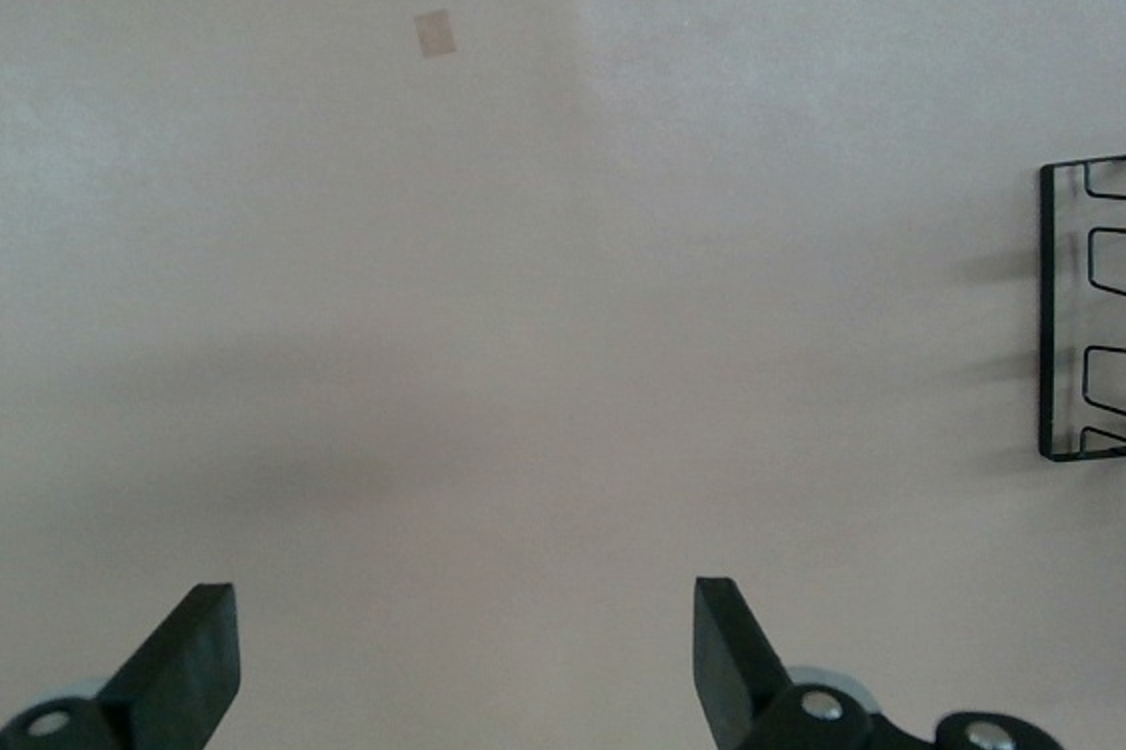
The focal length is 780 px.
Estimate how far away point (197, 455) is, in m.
0.59
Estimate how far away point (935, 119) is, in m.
0.56
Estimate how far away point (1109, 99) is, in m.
0.55
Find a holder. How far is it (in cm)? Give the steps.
Position in the image: (1047, 315)
Endpoints: (1095, 159), (1095, 459)
Span in the image = 459 - 159 = 300 px
Actual span ≈ 22.7 cm
Distance from the camera = focal length × actual span / span in the image = 780 × 22.7 / 300 = 59.0 cm
